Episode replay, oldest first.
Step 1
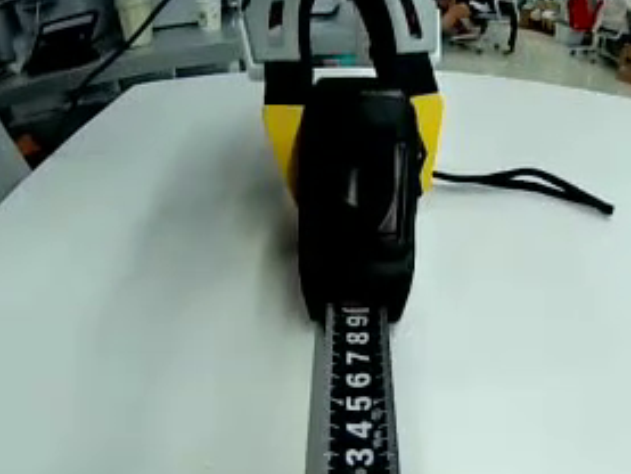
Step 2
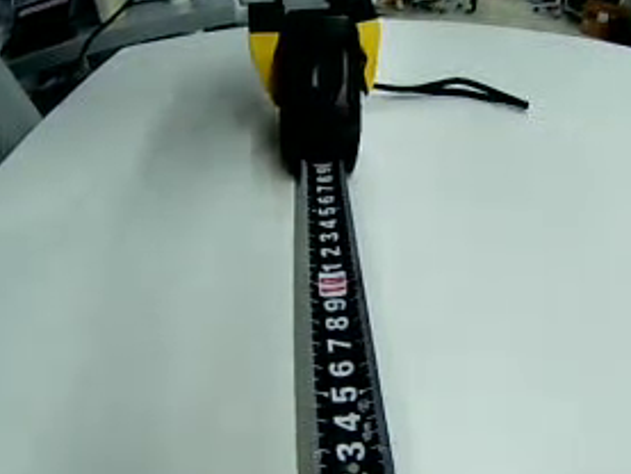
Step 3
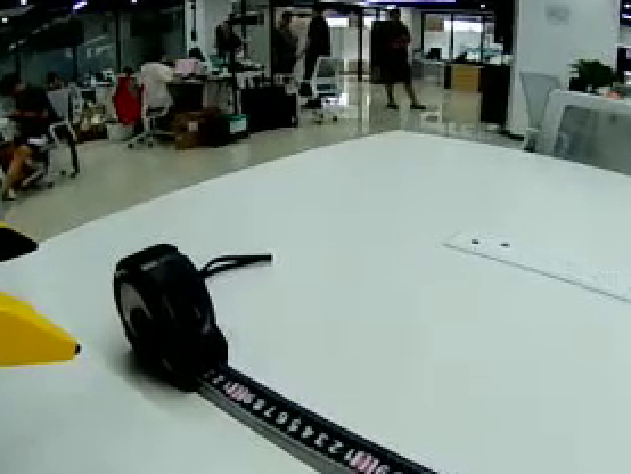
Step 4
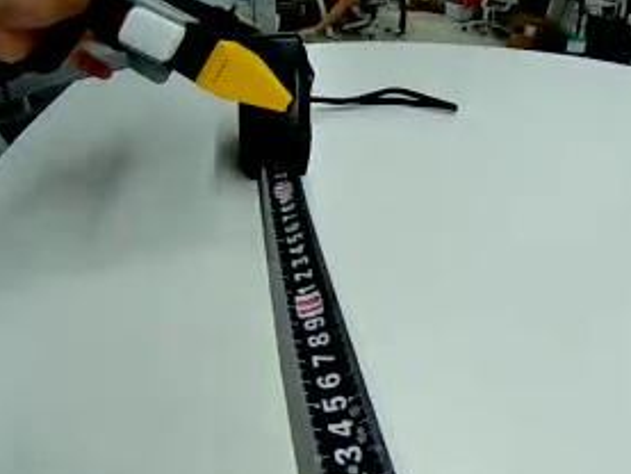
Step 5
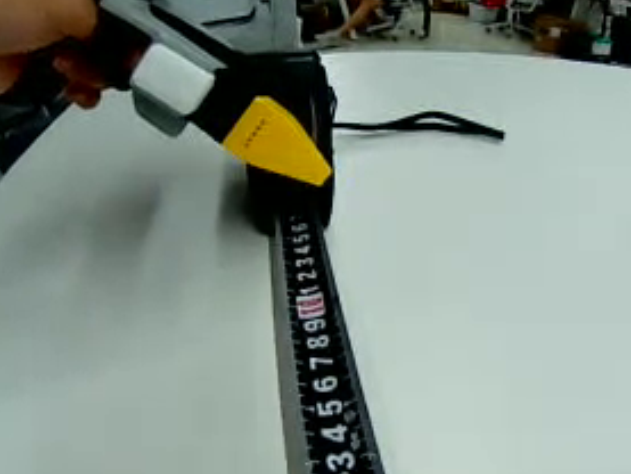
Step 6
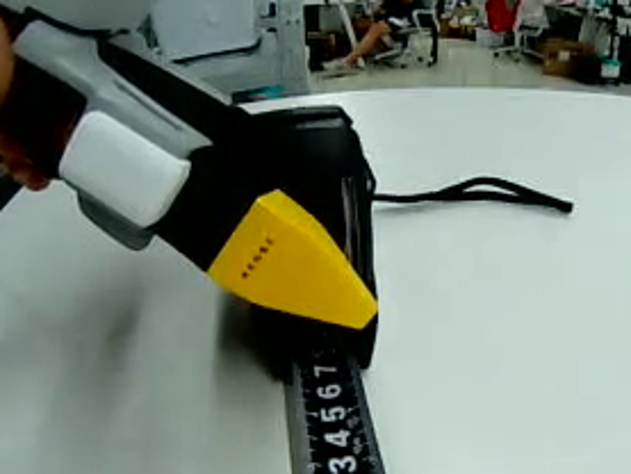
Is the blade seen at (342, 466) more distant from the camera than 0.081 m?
yes

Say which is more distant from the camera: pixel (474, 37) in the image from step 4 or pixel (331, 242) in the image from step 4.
pixel (474, 37) in the image from step 4

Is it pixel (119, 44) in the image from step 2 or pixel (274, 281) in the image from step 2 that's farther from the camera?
pixel (119, 44) in the image from step 2

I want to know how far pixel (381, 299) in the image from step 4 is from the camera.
0.206 m

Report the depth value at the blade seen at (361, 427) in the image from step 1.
0.137 m

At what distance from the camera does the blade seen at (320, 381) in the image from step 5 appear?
0.153 m

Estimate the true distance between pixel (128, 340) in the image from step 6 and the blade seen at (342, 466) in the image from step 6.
0.120 m

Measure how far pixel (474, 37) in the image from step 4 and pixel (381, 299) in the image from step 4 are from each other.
4.874 m

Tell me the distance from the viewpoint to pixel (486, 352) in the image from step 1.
0.175 m

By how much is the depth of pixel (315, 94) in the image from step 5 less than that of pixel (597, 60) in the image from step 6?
3.635 m

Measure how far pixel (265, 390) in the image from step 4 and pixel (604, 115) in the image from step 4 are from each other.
0.466 m

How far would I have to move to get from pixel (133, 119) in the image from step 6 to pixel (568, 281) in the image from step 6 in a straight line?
0.198 m

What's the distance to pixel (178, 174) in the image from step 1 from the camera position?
0.317 m

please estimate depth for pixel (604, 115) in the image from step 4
0.441 m

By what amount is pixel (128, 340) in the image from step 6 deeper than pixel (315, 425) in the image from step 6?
0.061 m

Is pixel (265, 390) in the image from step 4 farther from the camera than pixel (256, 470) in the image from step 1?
yes

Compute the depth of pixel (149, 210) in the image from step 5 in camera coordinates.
0.287 m

